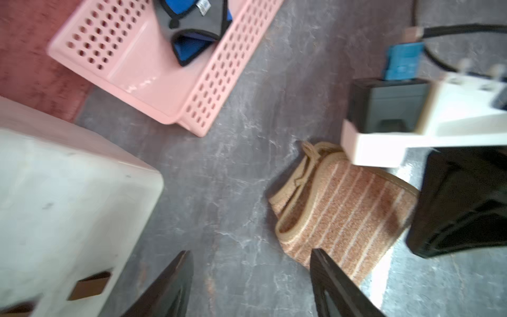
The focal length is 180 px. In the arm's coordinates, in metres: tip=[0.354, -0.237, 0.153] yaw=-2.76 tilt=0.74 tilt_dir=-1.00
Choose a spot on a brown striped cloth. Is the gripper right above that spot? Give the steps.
Brown striped cloth: at (342, 206)
Going straight down, the gripper lands at: (271, 227)
Error right in the picture ≈ 0.086 m
Error up in the picture ≈ 0.025 m
Picture right, in the arm's axes = (cos(yaw), sin(yaw)) = (cos(-2.76), sin(-2.76)) = (-0.928, -0.372)
Picture up, in the arm's axes = (-sin(yaw), cos(yaw)) = (0.372, -0.928)
Move = error right × picture right + error up × picture up = 0.086 × (-0.928, -0.372) + 0.025 × (0.372, -0.928) = (-0.071, -0.055) m
Goal = tip + move = (0.354, -0.237) + (-0.071, -0.055) = (0.283, -0.292) m
Distance to move = √((-0.071)² + (-0.055)²) = 0.090 m
Lined up (within 0.02 m)? 0.090 ≥ 0.02, so no
